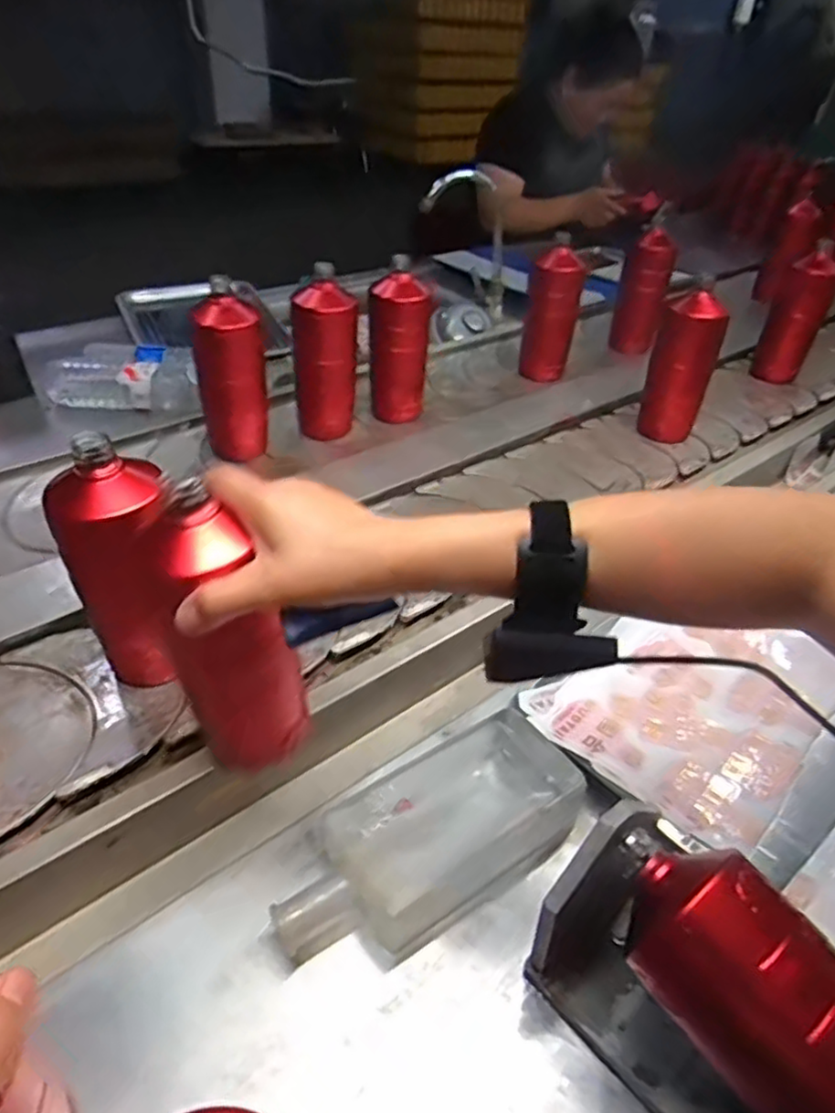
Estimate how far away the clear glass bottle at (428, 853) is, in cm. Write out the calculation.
Opposite edges: (278, 946), (560, 750)
Physical size ≈ 23.9 cm
Apparent size = √((560 - 278)² + (946 - 750)²) = 343 px
Focal length ≈ 680 px
Depth = focal length · physical size / apparent size = 680 · 23.9 / 343 = 47.4 cm
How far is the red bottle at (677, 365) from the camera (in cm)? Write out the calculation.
Opposite edges: (706, 287), (657, 442)
Physical size ≈ 21.9 cm
Apparent size = √((706 - 657)² + (442 - 287)²) = 163 px
Depth = focal length · physical size / apparent size = 680 · 21.9 / 163 = 91.4 cm
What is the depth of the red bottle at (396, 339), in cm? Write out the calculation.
Opposite edges: (400, 254), (400, 424)
Physical size ≈ 22.6 cm
Apparent size = 424 - 254 = 170 px
Depth = focal length · physical size / apparent size = 680 · 22.6 / 170 = 90.4 cm
